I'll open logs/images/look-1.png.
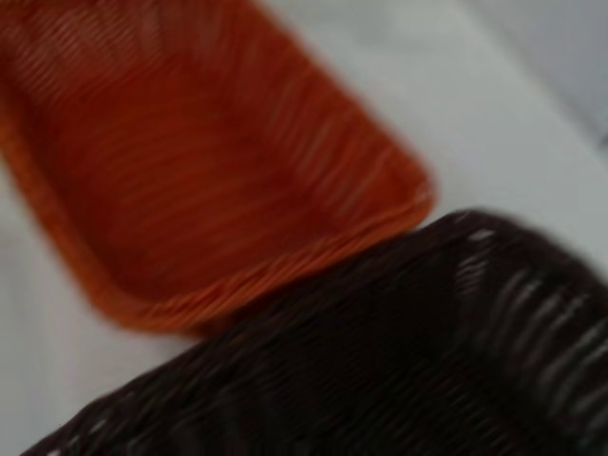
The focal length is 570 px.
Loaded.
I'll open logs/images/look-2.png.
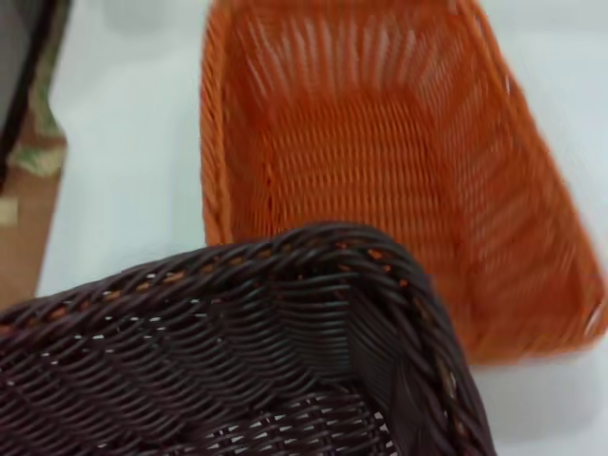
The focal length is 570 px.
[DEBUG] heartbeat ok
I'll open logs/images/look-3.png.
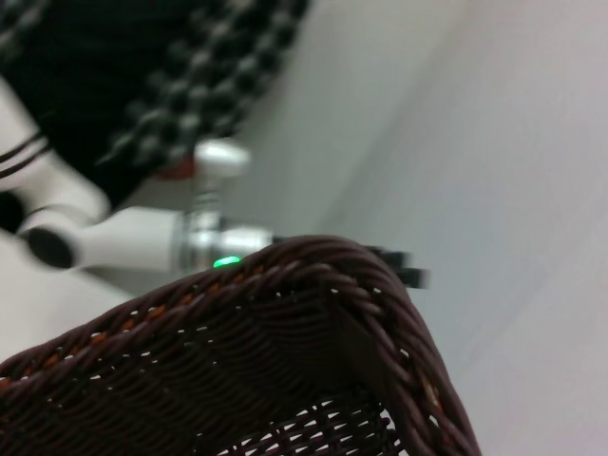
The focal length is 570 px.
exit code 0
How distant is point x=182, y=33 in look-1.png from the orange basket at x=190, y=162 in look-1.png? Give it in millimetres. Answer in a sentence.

The Euclidean distance from the orange basket at x=190, y=162 in look-1.png to point x=182, y=33 in look-1.png measures 131 mm.

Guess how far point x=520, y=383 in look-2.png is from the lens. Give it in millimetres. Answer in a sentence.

Along the camera's viewing axis, point x=520, y=383 in look-2.png is 383 mm out.

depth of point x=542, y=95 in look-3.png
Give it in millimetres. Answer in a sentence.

Point x=542, y=95 in look-3.png is at a depth of 735 mm.

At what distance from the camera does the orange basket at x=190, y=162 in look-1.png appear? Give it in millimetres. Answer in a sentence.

The photo places the orange basket at x=190, y=162 in look-1.png at a depth of 468 mm.

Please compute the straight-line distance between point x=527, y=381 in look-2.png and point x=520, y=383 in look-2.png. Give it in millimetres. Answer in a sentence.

A straight line from point x=527, y=381 in look-2.png to point x=520, y=383 in look-2.png would be 5 mm long.

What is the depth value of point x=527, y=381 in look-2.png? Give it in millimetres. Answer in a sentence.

The camera sees point x=527, y=381 in look-2.png at a depth of 384 mm.

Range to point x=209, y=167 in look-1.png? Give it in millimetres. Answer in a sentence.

The camera is separated from point x=209, y=167 in look-1.png by 468 mm.

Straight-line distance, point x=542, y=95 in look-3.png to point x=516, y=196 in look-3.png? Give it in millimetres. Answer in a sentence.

The straight-line distance between point x=542, y=95 in look-3.png and point x=516, y=196 in look-3.png is 130 mm.

